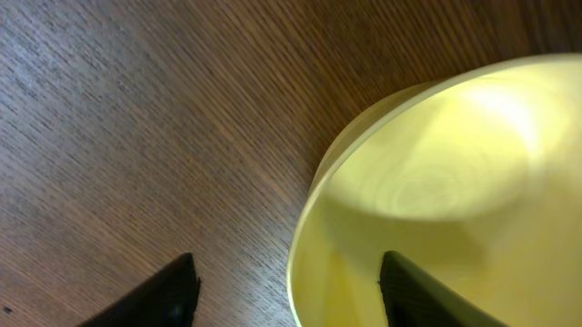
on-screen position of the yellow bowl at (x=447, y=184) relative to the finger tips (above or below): above
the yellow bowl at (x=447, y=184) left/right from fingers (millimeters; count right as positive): +67
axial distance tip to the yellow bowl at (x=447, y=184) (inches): 1.5
